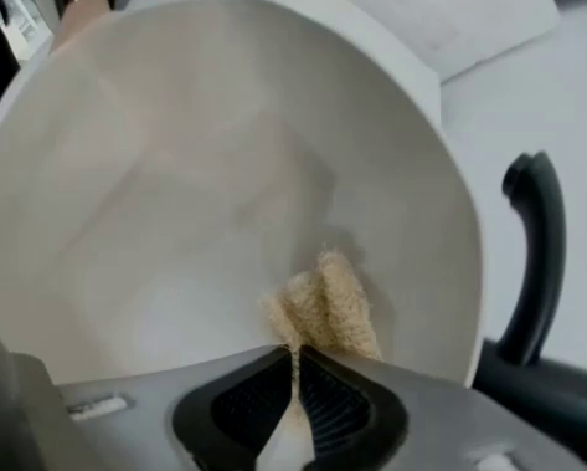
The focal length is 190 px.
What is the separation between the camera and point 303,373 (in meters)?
0.090

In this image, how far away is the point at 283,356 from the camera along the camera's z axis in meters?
0.092

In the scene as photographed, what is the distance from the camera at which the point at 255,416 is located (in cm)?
6.2

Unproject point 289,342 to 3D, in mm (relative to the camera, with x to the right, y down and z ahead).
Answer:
(-2, 64, 103)

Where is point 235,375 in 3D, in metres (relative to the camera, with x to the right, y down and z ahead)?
(-0.025, 0.057, 0.064)

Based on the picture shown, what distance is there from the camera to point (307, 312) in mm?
108

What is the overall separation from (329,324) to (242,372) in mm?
57

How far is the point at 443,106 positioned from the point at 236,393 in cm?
35.0

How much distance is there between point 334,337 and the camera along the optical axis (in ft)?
0.334

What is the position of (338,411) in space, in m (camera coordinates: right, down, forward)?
(0.019, 0.074, 0.059)

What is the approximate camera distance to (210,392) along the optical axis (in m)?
0.049

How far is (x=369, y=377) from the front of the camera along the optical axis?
0.058 m

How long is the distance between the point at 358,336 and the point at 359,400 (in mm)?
54

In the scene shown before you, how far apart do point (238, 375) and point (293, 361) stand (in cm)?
4.3

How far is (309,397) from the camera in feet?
0.272

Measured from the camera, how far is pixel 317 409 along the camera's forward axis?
0.245 feet
